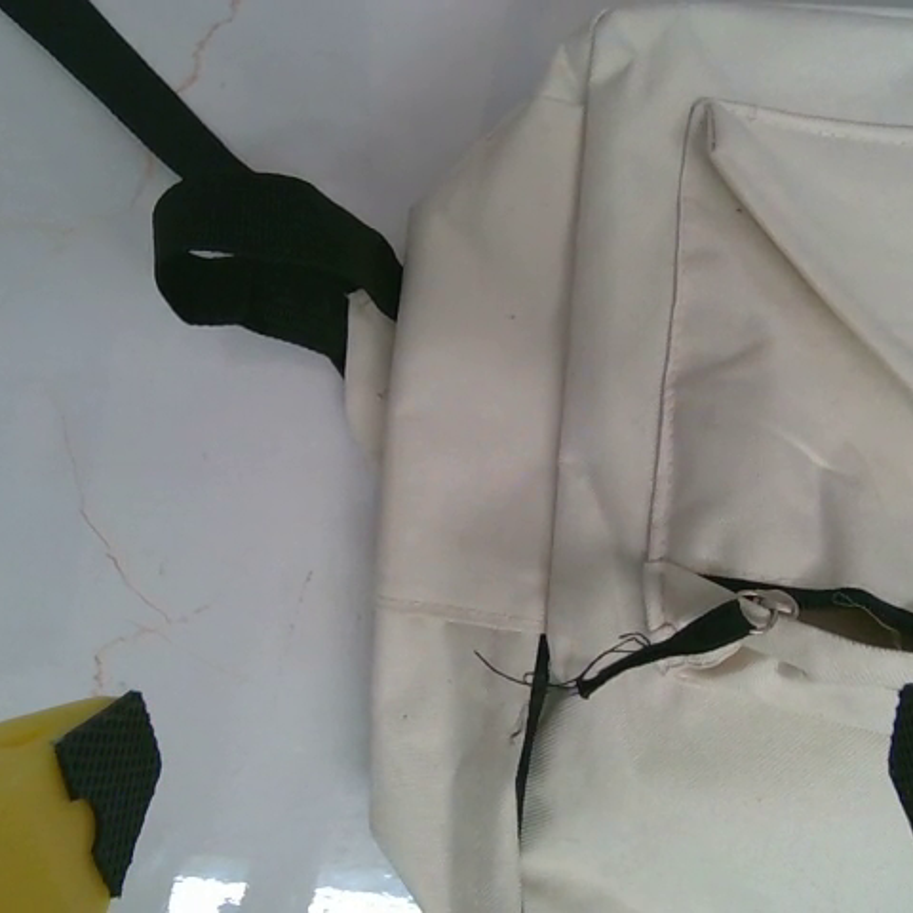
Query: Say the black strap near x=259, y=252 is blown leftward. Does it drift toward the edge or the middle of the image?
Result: The edge.
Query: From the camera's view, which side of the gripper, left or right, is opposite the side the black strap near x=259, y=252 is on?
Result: Right.
